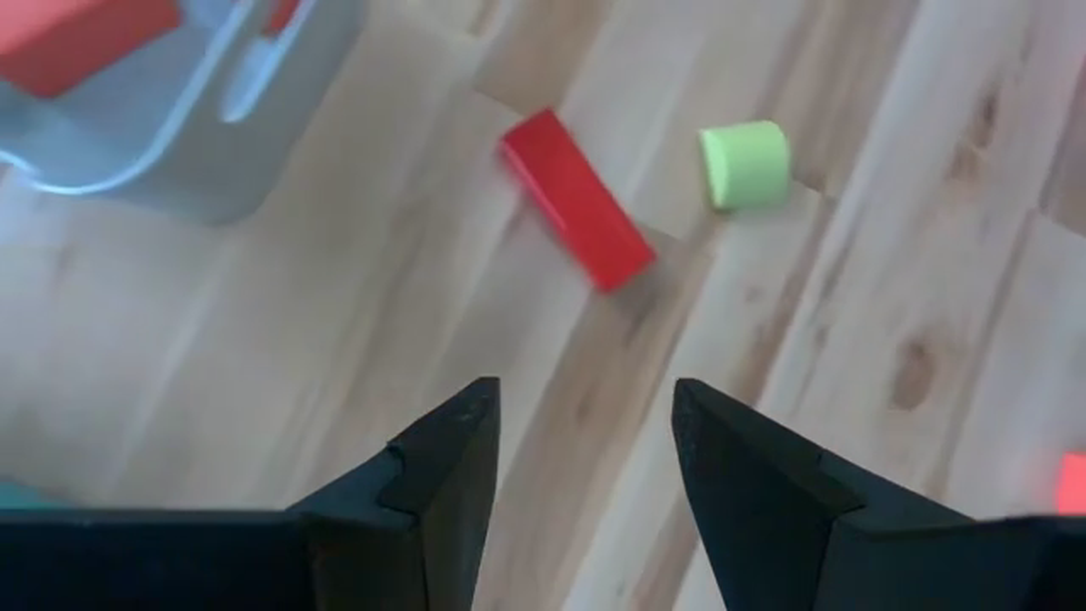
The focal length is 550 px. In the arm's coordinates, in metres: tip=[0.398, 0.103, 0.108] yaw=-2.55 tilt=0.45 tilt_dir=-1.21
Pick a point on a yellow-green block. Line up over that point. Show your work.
Yellow-green block: pixel (749, 151)
Spot straight below the gripper: (541, 382)
Gap right in the picture ~ 0.085 m
Gap up in the picture ~ 0.094 m
Picture right, in the arm's axes = (cos(yaw), sin(yaw)) = (cos(-2.55), sin(-2.55)) = (-0.830, -0.558)
Picture up, in the arm's axes = (-sin(yaw), cos(yaw)) = (0.558, -0.830)
Move = gap right * picture right + gap up * picture up = 0.085 * (-0.830, -0.558) + 0.094 * (0.558, -0.830) = (-0.018, -0.125) m
Goal = tip + move = (0.398, 0.103) + (-0.018, -0.125) = (0.380, -0.022) m
Length of the move = sqrt((-0.018)**2 + (-0.125)**2) = 0.126 m
Lined up already (within 0.02 m)? 0.126 >= 0.02, so no
